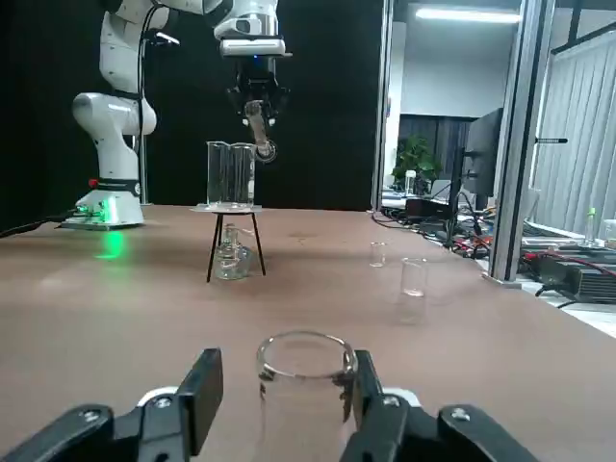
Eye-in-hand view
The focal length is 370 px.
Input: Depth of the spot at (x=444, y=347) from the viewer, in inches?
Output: I'd estimate 17.9 inches.
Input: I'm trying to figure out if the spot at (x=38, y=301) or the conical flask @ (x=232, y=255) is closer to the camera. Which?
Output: The closer one is the spot at (x=38, y=301).
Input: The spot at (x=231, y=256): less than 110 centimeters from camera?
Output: yes
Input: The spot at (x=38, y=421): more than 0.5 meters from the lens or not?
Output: no
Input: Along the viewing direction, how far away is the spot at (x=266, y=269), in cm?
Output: Depth: 76.5 centimeters.
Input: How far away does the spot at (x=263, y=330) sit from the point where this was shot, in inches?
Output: Around 18.9 inches.
